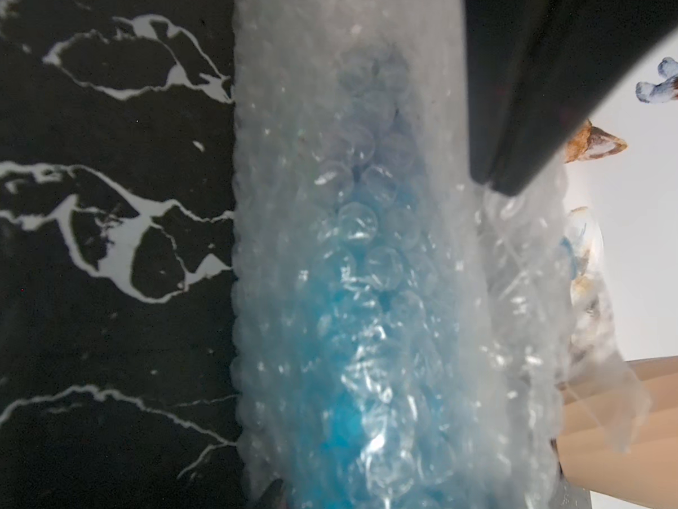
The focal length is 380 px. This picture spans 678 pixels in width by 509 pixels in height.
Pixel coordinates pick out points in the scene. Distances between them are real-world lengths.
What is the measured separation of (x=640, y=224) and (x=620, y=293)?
10.0 centimetres

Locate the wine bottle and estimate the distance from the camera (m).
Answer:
[357, 437], 0.076 m

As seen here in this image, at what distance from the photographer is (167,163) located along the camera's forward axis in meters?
0.107

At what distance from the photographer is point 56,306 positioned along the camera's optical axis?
0.085 metres

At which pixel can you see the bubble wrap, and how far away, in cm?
[393, 319], 8.4 cm

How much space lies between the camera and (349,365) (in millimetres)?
81

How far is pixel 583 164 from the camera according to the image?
22.73 inches

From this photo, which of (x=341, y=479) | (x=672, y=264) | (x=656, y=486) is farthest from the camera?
(x=672, y=264)

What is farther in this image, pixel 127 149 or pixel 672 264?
pixel 672 264

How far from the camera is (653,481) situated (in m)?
0.278

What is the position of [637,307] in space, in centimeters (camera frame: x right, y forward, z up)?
(43.8, 49.6, -7.2)

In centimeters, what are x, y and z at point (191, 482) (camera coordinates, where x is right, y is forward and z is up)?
(-3.6, 9.6, -5.3)

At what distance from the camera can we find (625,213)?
0.524 metres

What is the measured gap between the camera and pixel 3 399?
0.251 ft

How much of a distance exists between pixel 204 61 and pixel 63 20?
3.3 cm

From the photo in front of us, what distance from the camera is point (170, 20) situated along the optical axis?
11.6 cm

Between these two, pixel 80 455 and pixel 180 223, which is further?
pixel 180 223

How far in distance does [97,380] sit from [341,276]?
0.056 m

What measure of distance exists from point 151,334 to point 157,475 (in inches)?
1.20
